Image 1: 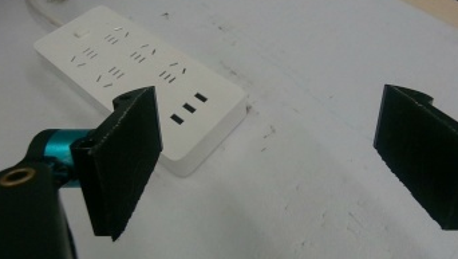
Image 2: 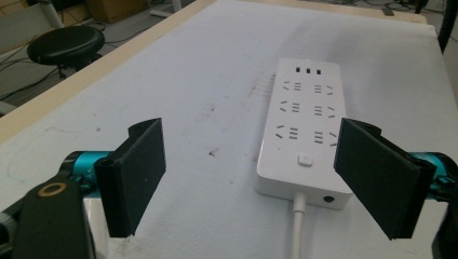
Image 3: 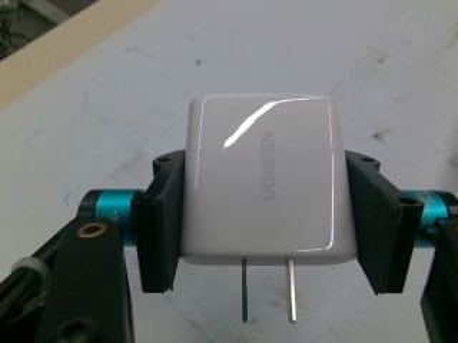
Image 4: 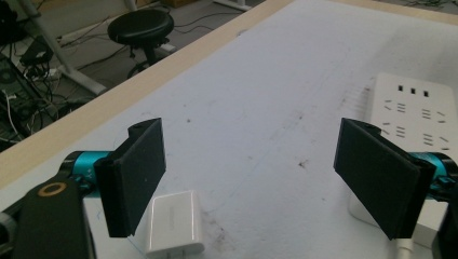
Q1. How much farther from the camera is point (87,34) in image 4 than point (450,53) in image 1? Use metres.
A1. 1.787

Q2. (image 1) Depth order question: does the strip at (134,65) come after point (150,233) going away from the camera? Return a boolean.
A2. True

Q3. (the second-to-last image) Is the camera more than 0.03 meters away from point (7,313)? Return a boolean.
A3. True

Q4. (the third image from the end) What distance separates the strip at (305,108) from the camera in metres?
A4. 0.271

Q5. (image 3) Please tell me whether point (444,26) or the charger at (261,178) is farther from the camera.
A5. point (444,26)

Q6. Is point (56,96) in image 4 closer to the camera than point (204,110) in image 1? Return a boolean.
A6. False

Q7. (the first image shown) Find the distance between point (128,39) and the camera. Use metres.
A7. 0.295

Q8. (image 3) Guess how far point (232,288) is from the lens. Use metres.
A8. 0.175

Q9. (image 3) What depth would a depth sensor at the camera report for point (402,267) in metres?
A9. 0.075

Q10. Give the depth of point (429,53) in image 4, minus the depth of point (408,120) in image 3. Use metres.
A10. 0.190

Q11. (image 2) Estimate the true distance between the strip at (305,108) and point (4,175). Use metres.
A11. 0.342

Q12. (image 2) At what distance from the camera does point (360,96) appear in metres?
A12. 0.330

